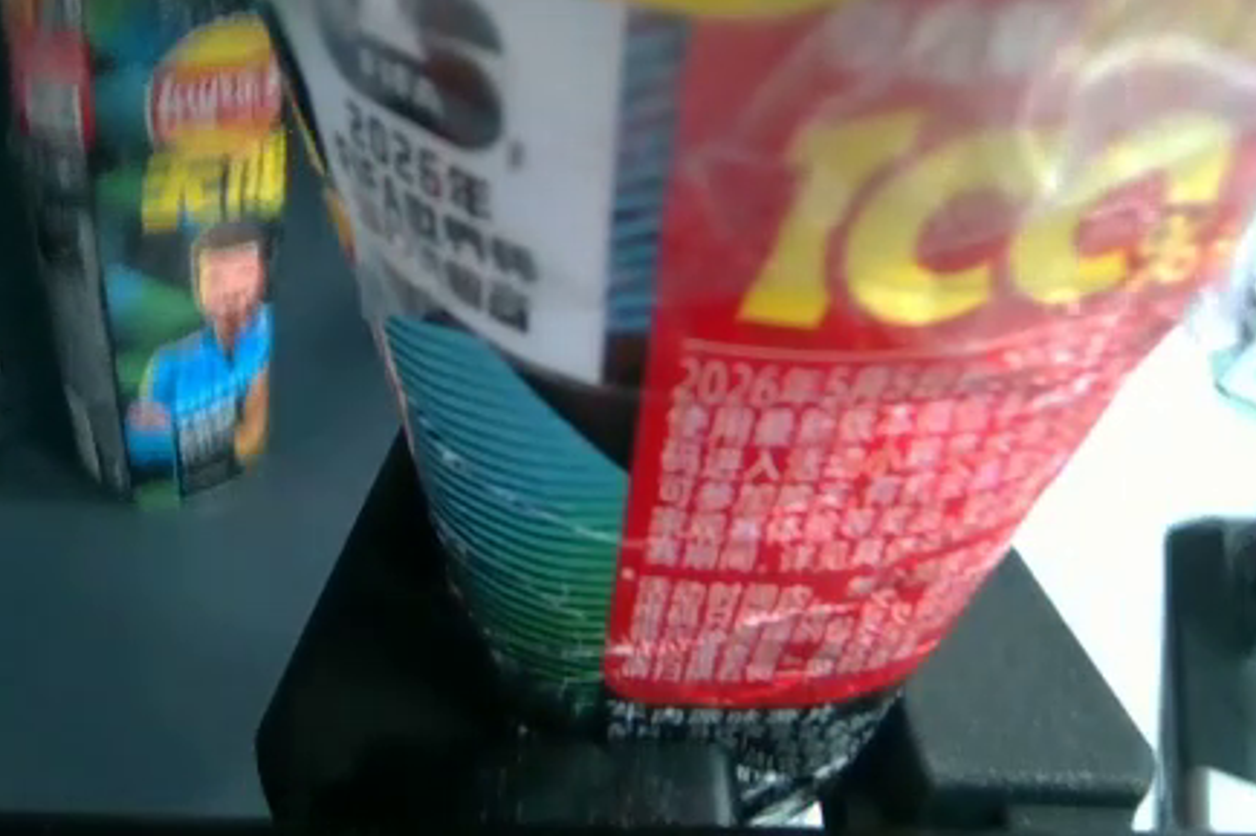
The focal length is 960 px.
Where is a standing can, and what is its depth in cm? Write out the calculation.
Pixel: (166, 241)
Endpoints: (23, 187), (288, 157)
Size in pixels = sqrt((288 - 23)^2 + (187 - 157)^2) = 267 px
Real size ≈ 7.3 cm
Depth = focal length * real size / size in pixels = 960 * 7.3 / 267 = 26.2 cm
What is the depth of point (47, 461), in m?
0.347
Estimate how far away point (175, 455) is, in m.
0.322
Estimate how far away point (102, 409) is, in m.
0.304
